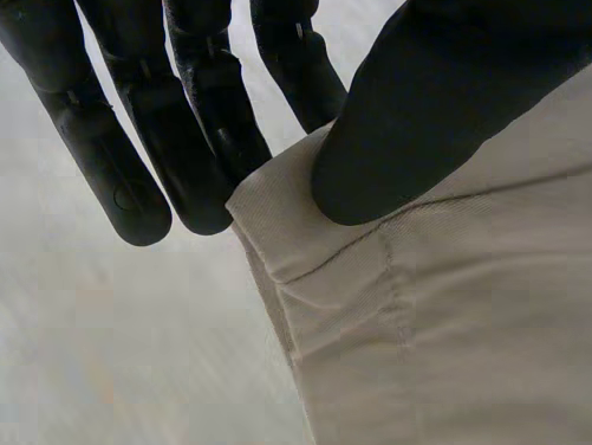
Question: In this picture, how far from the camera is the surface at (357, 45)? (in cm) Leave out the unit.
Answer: 80.5

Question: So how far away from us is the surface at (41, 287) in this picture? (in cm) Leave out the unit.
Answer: 63.2

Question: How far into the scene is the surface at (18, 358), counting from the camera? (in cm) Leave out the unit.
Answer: 58.8

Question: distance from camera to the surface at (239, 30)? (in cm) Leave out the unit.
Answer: 83.4

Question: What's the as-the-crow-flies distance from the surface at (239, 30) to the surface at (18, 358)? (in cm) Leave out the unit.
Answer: 63.8

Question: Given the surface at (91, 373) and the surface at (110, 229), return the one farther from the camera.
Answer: surface at (110, 229)

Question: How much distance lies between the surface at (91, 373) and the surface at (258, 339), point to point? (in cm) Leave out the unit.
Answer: 22.1

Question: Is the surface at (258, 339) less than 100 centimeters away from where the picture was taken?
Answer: Yes.

